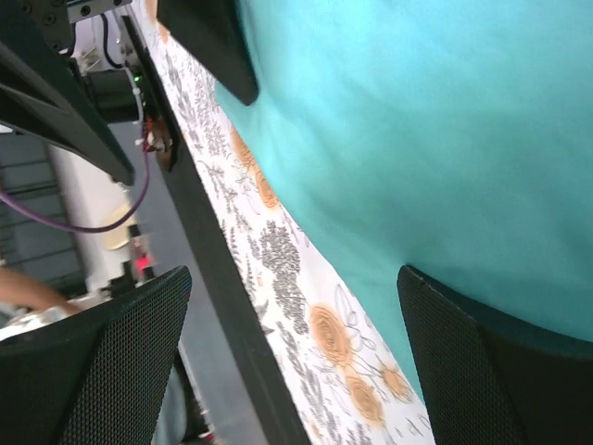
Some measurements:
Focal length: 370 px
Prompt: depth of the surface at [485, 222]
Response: About 10.6 centimetres.

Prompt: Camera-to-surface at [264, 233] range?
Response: About 27.4 centimetres.

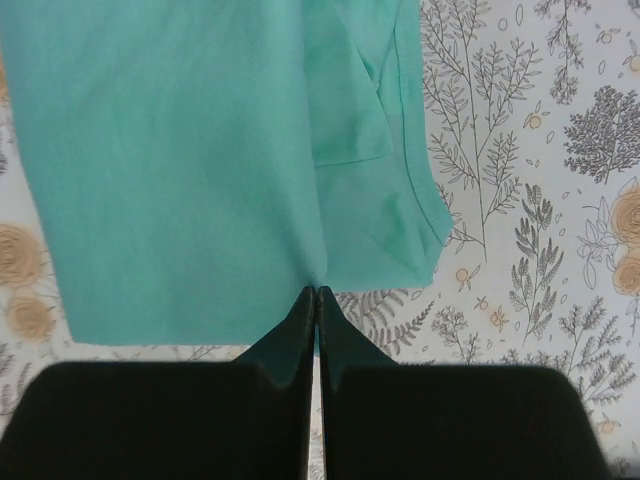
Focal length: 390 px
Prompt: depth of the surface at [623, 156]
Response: About 25.4 centimetres.

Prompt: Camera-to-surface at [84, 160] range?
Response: About 21.7 centimetres.

